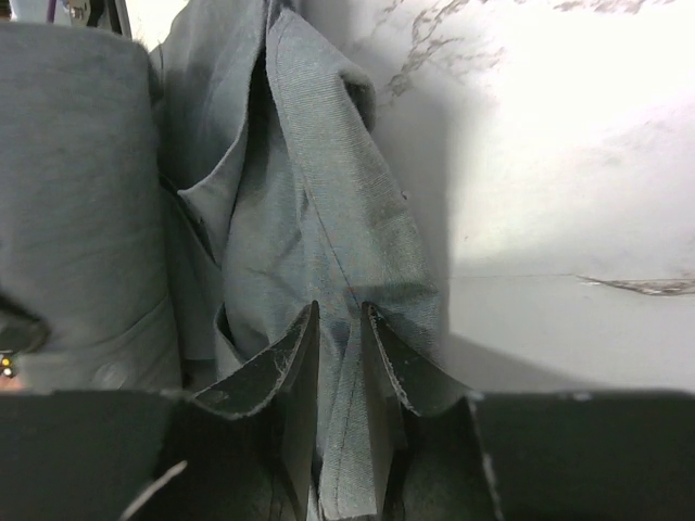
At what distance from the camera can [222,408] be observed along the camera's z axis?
0.068 metres

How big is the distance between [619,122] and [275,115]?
0.119m

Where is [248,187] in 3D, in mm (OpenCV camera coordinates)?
(-42, -32, 181)

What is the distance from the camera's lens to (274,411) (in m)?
0.073

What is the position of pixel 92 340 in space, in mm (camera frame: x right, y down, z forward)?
(-100, 31, 167)

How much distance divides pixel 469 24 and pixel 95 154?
0.438 feet

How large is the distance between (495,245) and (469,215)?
0.011m

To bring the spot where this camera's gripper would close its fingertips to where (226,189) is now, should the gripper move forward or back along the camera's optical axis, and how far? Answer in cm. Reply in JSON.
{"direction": "forward", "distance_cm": 2.8}

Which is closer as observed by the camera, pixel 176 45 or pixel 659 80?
pixel 659 80

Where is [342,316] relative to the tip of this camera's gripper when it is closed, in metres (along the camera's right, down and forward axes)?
(0.001, -0.001, 0.002)

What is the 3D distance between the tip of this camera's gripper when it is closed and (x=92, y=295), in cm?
9.7

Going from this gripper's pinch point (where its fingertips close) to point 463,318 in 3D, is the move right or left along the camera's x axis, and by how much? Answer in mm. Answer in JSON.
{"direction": "right", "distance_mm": 36}

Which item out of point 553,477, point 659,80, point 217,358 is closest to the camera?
point 553,477

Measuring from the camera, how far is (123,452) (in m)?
0.032

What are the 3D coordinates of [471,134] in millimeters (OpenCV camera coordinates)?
(33, -34, 112)

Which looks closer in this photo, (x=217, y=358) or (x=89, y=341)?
(x=89, y=341)

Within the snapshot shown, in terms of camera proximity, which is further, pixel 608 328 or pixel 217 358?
pixel 217 358

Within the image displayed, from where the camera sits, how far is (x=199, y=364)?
0.232 m

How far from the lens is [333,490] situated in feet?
0.538

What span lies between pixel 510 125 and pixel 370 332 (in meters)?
0.066

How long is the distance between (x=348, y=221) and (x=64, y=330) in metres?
0.115

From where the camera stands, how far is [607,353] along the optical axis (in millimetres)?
95

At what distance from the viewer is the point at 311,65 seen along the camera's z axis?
133mm

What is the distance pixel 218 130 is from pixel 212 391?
5.80 inches

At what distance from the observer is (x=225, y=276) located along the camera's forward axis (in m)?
0.201

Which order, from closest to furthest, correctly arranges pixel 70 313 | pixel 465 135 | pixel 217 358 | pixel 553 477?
pixel 553 477, pixel 465 135, pixel 70 313, pixel 217 358

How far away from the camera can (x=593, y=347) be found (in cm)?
9.7
